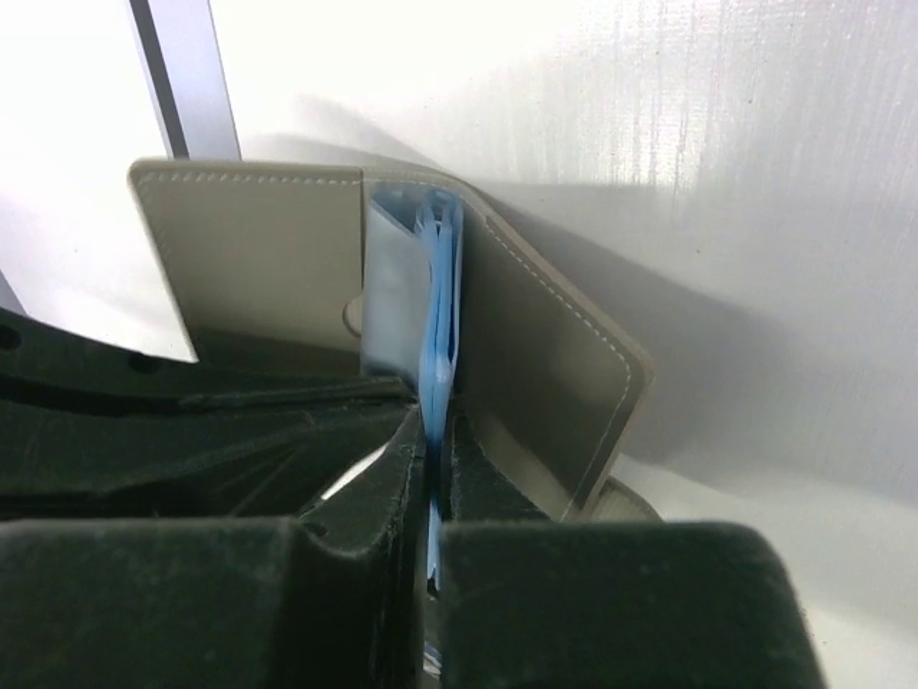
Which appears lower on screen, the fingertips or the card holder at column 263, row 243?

The fingertips are lower in the picture.

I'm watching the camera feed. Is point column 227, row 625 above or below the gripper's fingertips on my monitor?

Point column 227, row 625 appears below the gripper's fingertips in the image.

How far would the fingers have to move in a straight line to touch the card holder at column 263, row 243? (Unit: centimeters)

I'd put it at 6.9 centimeters.

